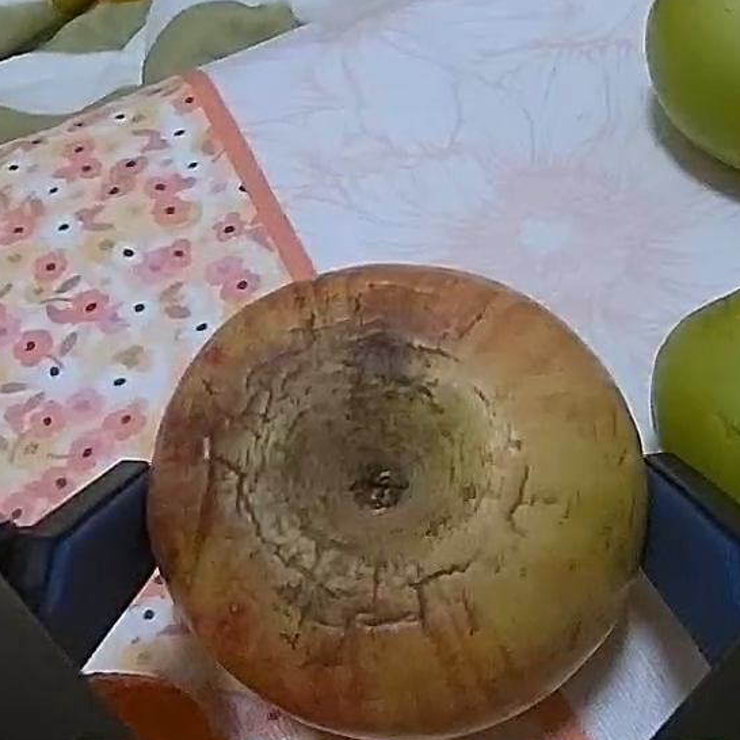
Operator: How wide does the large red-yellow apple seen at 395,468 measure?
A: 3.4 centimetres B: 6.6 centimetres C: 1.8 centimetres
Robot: B
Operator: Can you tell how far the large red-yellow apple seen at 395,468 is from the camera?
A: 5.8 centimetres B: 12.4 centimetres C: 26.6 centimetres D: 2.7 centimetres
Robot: B
